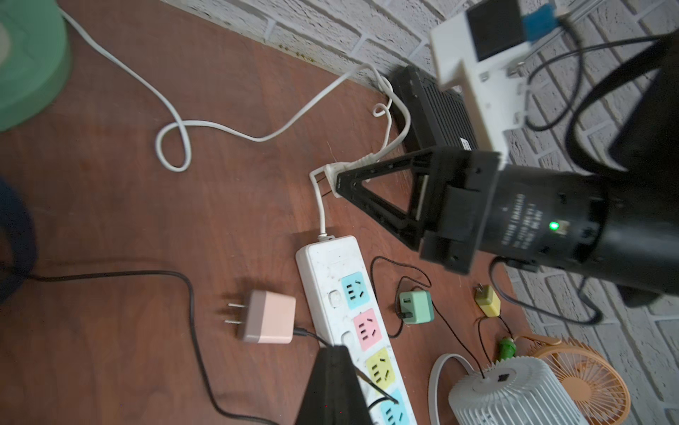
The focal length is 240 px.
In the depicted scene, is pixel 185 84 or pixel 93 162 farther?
pixel 185 84

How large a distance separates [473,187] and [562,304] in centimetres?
73.9

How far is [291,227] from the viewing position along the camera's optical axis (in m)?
0.28

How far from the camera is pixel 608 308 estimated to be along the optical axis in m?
0.55

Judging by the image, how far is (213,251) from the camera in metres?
0.22

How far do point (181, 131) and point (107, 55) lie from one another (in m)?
0.09

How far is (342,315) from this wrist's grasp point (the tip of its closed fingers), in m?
0.16

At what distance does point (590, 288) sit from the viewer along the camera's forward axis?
56.5cm

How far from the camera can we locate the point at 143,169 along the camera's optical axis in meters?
0.21

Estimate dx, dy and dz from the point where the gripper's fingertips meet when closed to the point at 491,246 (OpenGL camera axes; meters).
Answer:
(0.089, 0.034, -0.040)

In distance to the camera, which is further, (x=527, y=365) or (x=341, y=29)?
(x=341, y=29)

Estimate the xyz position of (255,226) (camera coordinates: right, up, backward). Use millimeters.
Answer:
(-86, -11, -255)

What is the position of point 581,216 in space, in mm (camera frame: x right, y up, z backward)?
(124, 0, -120)

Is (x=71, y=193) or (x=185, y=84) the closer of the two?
(x=71, y=193)

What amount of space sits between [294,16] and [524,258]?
1.428 ft

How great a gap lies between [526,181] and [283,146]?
0.26 m

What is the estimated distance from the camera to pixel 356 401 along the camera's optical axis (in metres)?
0.07

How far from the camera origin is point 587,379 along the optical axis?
1.387ft

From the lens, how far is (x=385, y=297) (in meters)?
0.33

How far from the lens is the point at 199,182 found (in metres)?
0.24

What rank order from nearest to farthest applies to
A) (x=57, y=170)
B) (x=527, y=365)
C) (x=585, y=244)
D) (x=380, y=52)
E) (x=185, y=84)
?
1. (x=585, y=244)
2. (x=57, y=170)
3. (x=185, y=84)
4. (x=527, y=365)
5. (x=380, y=52)

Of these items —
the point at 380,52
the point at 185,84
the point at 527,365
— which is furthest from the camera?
the point at 380,52

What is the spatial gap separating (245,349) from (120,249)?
0.416 feet

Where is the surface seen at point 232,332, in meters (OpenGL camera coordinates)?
(-0.092, -0.097, -0.211)

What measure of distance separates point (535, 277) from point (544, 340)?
23.5 cm

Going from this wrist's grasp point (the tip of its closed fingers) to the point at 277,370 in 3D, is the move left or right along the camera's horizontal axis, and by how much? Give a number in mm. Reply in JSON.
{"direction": "left", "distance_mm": 55}

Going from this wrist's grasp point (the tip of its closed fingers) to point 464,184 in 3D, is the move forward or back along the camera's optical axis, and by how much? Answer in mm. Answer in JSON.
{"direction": "forward", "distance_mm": 29}
